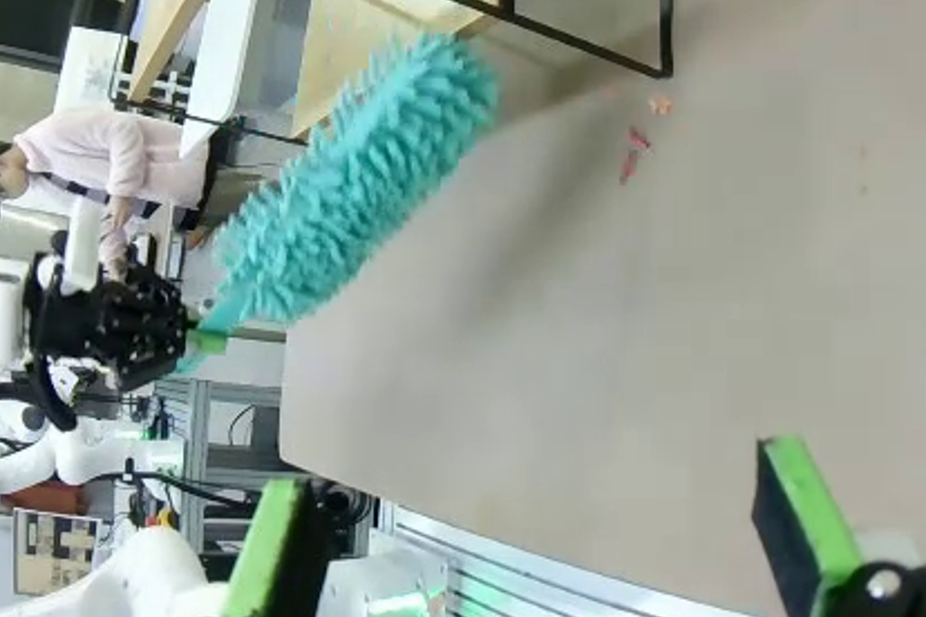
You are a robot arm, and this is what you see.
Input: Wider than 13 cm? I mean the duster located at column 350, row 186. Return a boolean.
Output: false
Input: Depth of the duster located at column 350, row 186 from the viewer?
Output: 58.4 cm
